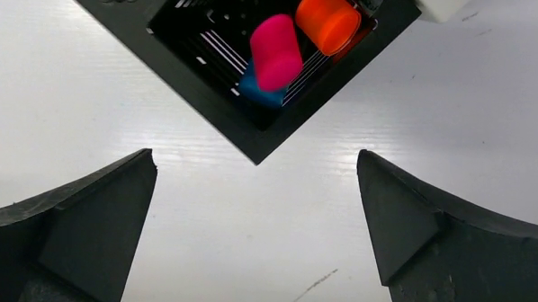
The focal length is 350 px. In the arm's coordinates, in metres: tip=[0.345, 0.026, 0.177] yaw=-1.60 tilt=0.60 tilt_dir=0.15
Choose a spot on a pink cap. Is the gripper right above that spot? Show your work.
Pink cap: at (276, 52)
Going straight down, the gripper lands at: (264, 136)
Offset right in the picture ≈ 0.006 m
Offset up in the picture ≈ 0.040 m
Picture right, in the arm's axes = (cos(yaw), sin(yaw)) = (cos(-1.60), sin(-1.60)) = (-0.029, -1.000)
Picture up, in the arm's axes = (-sin(yaw), cos(yaw)) = (1.000, -0.029)
Move = offset right × picture right + offset up × picture up = 0.006 × (-0.029, -1.000) + 0.040 × (1.000, -0.029) = (0.040, -0.007) m
New position = tip + move = (0.345, 0.026) + (0.040, -0.007) = (0.385, 0.019) m
Length of the move = √(0.040² + (-0.007)²) = 0.041 m
Lined up (within 0.02 m)? 0.041 ≥ 0.02, so no
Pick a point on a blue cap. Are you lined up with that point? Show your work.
Blue cap: at (254, 91)
Going straight down, the gripper lands at: (264, 136)
Offset right in the picture ≈ -0.007 m
Offset up in the picture ≈ 0.019 m
Picture right, in the arm's axes = (cos(yaw), sin(yaw)) = (cos(-1.60), sin(-1.60)) = (-0.029, -1.000)
Picture up, in the arm's axes = (-sin(yaw), cos(yaw)) = (1.000, -0.029)
Move = offset right × picture right + offset up × picture up = -0.007 × (-0.029, -1.000) + 0.019 × (1.000, -0.029) = (0.019, 0.006) m
New position = tip + move = (0.345, 0.026) + (0.019, 0.006) = (0.364, 0.032) m
Length of the move = √(0.019² + 0.006²) = 0.01992 m
Lined up (within 0.02 m)? 0.01992 < 0.02, so yes
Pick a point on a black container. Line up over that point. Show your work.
Black container: at (198, 93)
Going straight down, the gripper lands at: (264, 136)
Offset right in the picture ≈ -0.032 m
Offset up in the picture ≈ 0.021 m
Picture right, in the arm's axes = (cos(yaw), sin(yaw)) = (cos(-1.60), sin(-1.60)) = (-0.029, -1.000)
Picture up, in the arm's axes = (-sin(yaw), cos(yaw)) = (1.000, -0.029)
Move = offset right × picture right + offset up × picture up = -0.032 × (-0.029, -1.000) + 0.021 × (1.000, -0.029) = (0.022, 0.031) m
New position = tip + move = (0.345, 0.026) + (0.022, 0.031) = (0.367, 0.057) m
Length of the move = √(0.022² + 0.031²) = 0.038 m
Already lined up (within 0.02 m)? 0.038 ≥ 0.02, so no
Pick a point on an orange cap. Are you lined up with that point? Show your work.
Orange cap: at (327, 18)
Going straight down, the gripper lands at: (264, 136)
Offset right in the picture ≈ 0.029 m
Offset up in the picture ≈ 0.056 m
Picture right, in the arm's axes = (cos(yaw), sin(yaw)) = (cos(-1.60), sin(-1.60)) = (-0.029, -1.000)
Picture up, in the arm's axes = (-sin(yaw), cos(yaw)) = (1.000, -0.029)
Move = offset right × picture right + offset up × picture up = 0.029 × (-0.029, -1.000) + 0.056 × (1.000, -0.029) = (0.055, -0.031) m
New position = tip + move = (0.345, 0.026) + (0.055, -0.031) = (0.400, -0.005) m
Length of the move = √(0.055² + (-0.031)²) = 0.063 m
Lined up (within 0.02 m)? 0.063 ≥ 0.02, so no
